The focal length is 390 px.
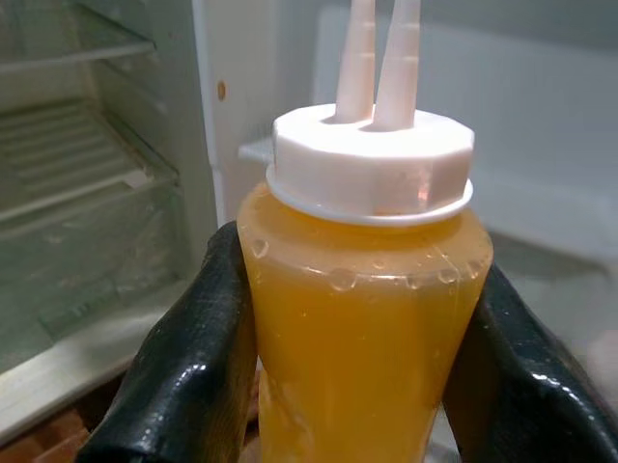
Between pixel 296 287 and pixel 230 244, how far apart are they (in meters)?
0.020

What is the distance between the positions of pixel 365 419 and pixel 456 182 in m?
0.047

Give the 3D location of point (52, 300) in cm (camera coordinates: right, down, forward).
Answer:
(-35.8, 10.1, 53.6)

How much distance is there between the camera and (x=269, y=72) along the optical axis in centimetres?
32.0

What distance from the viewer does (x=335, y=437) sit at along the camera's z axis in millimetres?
76

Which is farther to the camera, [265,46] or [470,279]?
[265,46]

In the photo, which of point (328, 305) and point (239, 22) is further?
point (239, 22)

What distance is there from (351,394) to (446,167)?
0.043 metres

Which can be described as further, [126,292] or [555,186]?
[126,292]

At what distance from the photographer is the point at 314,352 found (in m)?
0.066

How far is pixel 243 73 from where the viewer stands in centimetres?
30.3

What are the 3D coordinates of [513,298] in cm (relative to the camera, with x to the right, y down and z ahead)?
(3.5, 1.2, 6.6)

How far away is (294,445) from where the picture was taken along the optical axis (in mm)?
82

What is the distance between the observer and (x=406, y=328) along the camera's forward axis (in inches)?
2.41

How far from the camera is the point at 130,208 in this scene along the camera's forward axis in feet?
1.766

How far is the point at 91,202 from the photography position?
489 mm

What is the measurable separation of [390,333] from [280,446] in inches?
1.72

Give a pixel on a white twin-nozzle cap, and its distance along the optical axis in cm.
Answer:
(371, 172), 5.7 cm
